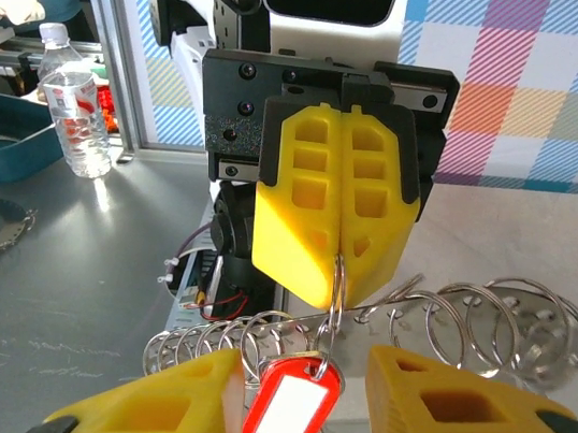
farther of pixel x=98, y=116 and pixel x=314, y=230: pixel x=98, y=116
3D dist pixel x=98, y=116 to pixel x=349, y=177 (centimeters): 62.5
pixel x=39, y=432 z-depth (centimeters): 6.3
depth at pixel x=349, y=177 (centimeters): 12.8
pixel x=71, y=169 z distance from camera (centimeters): 70.2
pixel x=361, y=242 distance to camera (centimeters): 12.0
pixel x=235, y=78 depth estimate (centimeters): 15.7
